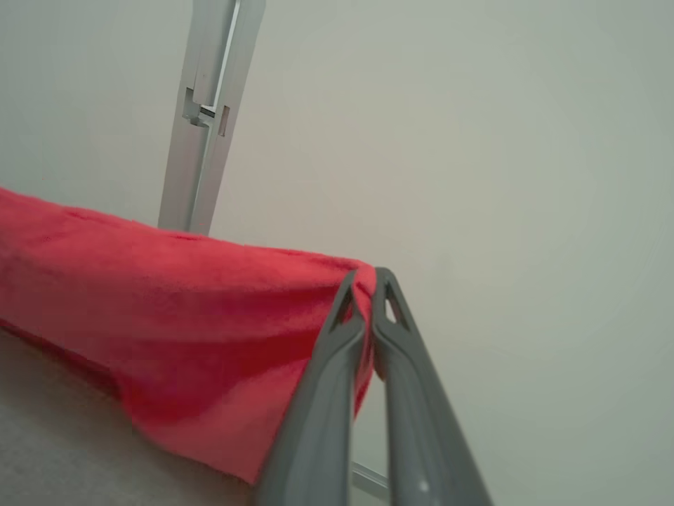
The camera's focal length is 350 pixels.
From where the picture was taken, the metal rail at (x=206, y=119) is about 41 cm away.
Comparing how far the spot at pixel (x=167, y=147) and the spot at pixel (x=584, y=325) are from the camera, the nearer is the spot at pixel (x=584, y=325).
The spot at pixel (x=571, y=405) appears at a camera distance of 41 cm.
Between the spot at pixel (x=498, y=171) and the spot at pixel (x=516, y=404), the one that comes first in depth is the spot at pixel (x=498, y=171).
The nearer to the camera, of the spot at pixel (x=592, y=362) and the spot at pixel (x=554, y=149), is the spot at pixel (x=554, y=149).
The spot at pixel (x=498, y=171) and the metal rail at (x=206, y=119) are 33 cm apart.
